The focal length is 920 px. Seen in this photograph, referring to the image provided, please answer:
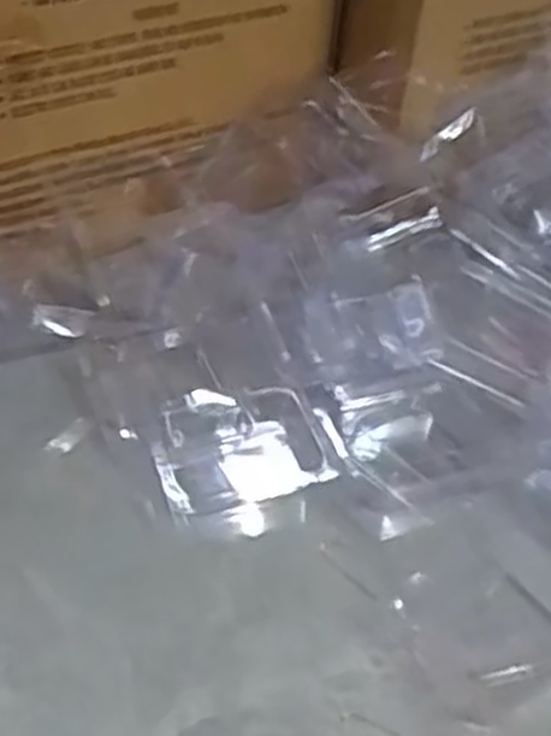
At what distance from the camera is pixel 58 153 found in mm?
563

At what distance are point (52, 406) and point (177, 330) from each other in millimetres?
85

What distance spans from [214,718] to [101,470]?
150 millimetres

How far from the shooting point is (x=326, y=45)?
2.031ft

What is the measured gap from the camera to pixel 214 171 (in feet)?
2.123

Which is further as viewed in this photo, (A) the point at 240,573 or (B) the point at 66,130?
(B) the point at 66,130

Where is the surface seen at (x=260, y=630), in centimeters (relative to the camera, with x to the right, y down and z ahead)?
(-0.8, 11.9, 43.9)

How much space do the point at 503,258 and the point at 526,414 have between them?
4.34 inches

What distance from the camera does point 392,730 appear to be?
16.33 inches

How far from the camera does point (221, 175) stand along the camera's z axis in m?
0.651

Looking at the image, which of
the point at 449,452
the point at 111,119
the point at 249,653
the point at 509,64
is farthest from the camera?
the point at 509,64

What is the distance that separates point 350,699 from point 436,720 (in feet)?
0.119

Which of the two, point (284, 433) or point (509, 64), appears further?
point (509, 64)

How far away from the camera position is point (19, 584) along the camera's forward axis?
44.4 centimetres

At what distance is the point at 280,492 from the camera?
504mm

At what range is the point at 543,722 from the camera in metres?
0.423

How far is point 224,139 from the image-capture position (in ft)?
2.076

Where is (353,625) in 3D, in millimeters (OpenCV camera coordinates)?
(34, 117, 444)

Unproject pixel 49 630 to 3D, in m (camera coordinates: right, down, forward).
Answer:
(-0.103, 0.119, 0.427)

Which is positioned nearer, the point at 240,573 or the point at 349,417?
the point at 240,573

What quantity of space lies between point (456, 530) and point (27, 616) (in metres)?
0.216

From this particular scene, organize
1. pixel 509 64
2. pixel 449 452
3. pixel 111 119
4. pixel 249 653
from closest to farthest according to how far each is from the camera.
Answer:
pixel 249 653 < pixel 449 452 < pixel 111 119 < pixel 509 64

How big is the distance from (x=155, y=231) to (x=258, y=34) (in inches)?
5.99
